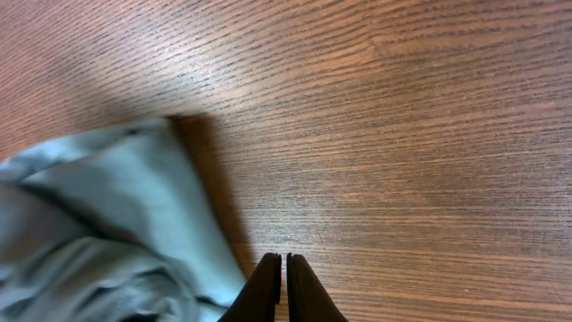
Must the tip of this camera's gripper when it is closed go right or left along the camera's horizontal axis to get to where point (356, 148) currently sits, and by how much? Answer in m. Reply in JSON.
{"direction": "right", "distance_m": 0.034}

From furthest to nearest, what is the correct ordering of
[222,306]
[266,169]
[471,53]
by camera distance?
[222,306]
[266,169]
[471,53]

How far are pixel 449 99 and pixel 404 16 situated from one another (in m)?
0.04

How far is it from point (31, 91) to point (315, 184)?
21.4cm

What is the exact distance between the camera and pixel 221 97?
0.497 feet

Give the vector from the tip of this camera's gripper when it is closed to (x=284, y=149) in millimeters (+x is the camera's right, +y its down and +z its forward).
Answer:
(1, -40, 55)

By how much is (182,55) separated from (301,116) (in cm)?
7.0

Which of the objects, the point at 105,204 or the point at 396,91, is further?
the point at 105,204

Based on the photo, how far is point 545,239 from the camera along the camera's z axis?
0.12 metres

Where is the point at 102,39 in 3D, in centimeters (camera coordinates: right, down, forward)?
(-10.4, -6.9, 16.5)

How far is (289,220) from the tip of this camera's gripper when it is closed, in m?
0.07

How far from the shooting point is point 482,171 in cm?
12.0

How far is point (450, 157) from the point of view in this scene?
122mm

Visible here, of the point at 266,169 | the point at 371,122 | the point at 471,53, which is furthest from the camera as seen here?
the point at 266,169

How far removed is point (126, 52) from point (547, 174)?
20.9 centimetres

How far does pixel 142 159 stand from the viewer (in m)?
0.15

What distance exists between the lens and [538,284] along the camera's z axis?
12.9 centimetres

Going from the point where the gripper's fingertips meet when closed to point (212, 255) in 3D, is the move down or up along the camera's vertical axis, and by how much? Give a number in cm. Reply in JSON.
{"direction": "down", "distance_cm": 2.0}

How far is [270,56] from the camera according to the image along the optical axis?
0.439ft

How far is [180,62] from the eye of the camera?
0.15 meters

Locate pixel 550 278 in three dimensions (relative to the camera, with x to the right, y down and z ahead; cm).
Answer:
(11.7, 5.2, 12.6)

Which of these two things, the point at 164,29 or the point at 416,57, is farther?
the point at 164,29

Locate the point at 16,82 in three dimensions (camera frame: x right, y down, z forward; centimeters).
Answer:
(-19.3, -5.6, 20.8)

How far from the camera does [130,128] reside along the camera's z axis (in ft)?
0.58

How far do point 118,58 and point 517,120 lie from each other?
0.20 meters

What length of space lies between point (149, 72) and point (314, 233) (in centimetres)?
12.9

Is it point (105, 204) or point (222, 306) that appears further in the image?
point (222, 306)
